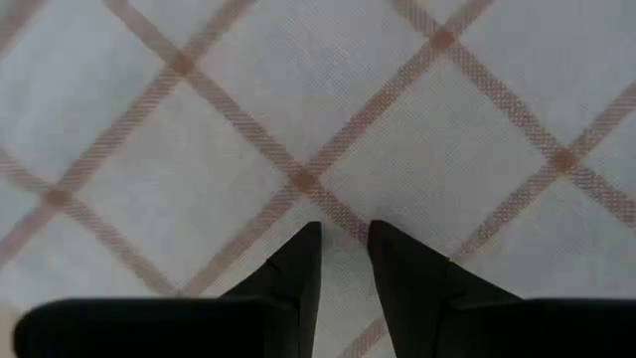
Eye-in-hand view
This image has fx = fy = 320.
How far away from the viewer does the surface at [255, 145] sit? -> around 109 millimetres
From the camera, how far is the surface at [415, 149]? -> around 105 millimetres
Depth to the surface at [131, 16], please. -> around 108 millimetres
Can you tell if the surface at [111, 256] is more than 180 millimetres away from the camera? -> no
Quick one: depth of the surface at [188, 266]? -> around 115 millimetres
